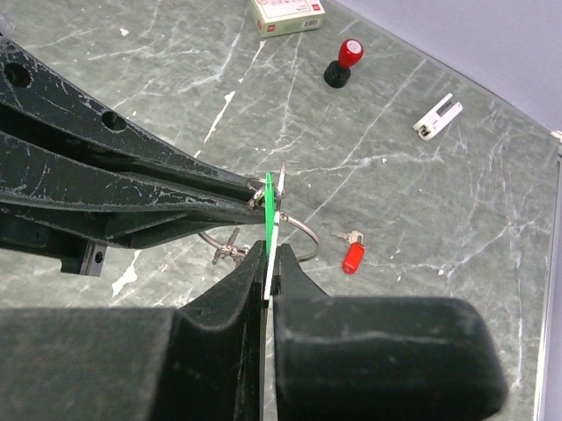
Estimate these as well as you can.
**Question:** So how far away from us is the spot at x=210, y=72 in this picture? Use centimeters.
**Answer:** 51.8 centimeters.

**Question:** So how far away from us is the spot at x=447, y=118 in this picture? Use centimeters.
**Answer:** 58.4 centimeters.

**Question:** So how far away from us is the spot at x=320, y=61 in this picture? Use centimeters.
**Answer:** 58.2 centimeters.

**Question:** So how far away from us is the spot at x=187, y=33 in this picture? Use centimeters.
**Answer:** 52.7 centimeters.

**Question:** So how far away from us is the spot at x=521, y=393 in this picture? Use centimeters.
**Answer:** 50.1 centimeters.

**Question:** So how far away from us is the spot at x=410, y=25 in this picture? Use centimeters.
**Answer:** 64.1 centimeters.

